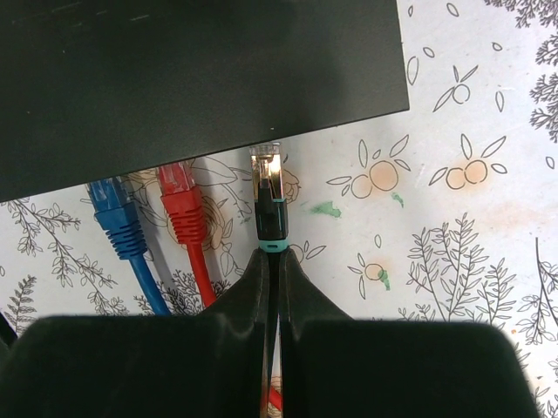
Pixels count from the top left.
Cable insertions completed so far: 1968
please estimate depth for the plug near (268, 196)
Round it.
13 cm.
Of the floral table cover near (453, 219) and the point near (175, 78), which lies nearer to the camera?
The point near (175, 78).
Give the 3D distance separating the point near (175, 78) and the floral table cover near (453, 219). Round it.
12 cm.
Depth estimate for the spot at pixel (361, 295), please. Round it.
16 cm.
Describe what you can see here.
A black gripper holds a dark cable with a clear connector at the edge of a black box, beside a blue and a red cable on a white surface printed with plants and fruit.
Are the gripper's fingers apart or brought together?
The gripper's fingers are brought together around a dark cable.
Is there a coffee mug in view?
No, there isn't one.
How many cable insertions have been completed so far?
1968 insertions
